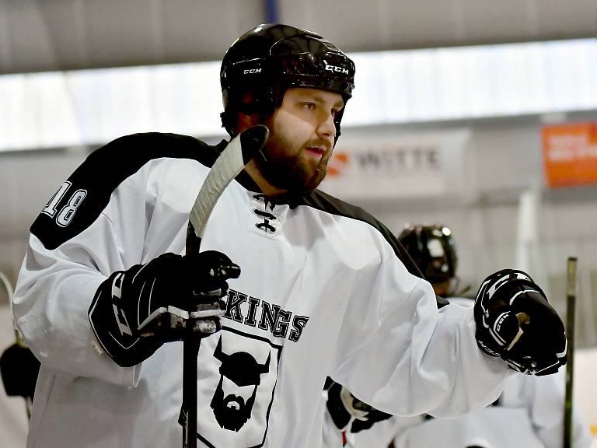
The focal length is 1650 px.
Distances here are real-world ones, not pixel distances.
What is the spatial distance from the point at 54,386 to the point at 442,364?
35.0 inches

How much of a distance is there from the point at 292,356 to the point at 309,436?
0.79 feet

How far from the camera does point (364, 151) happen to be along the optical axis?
15.2m

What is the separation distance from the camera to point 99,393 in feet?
9.96

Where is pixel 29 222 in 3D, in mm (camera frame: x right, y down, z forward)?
(-2468, -18, 15147)

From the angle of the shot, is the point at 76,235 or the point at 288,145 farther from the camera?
the point at 288,145

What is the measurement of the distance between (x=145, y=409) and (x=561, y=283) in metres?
11.3

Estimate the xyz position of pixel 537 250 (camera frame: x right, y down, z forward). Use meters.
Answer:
(2.08, 0.23, 14.37)

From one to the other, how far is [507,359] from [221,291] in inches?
35.5

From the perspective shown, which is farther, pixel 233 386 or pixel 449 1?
pixel 449 1

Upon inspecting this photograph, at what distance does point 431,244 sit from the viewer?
6957mm

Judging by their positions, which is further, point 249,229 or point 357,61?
point 357,61

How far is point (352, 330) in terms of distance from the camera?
12.3 feet

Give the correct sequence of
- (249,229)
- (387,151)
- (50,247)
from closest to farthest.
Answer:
(50,247), (249,229), (387,151)

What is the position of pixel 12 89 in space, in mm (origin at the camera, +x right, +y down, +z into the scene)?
(-2687, -1269, 15507)

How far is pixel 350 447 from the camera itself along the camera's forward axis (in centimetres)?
620

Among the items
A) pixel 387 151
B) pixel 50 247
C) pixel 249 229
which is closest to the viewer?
pixel 50 247

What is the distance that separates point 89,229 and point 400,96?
43.7 feet

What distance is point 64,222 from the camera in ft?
9.73

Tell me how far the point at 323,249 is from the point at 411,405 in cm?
40

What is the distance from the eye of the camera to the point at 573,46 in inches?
645

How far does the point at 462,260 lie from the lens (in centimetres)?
1411

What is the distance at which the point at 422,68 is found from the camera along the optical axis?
53.1ft
